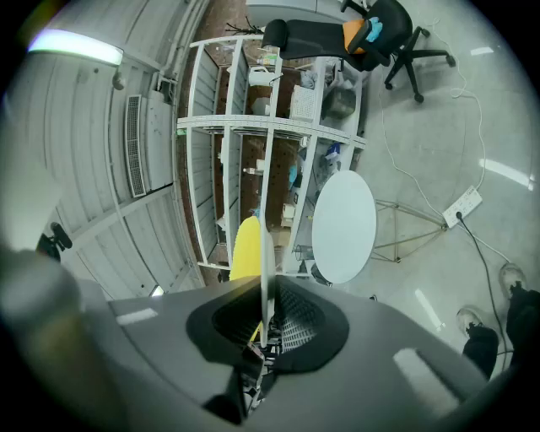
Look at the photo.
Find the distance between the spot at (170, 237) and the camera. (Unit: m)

2.182 metres.

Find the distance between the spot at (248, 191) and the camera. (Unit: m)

1.926 metres.

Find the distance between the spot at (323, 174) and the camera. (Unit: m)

1.455 metres.

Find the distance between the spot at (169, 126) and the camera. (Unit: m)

1.295 metres.

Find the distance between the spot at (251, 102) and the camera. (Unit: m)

1.354 metres.

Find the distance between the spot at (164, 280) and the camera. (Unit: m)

1.950 metres.

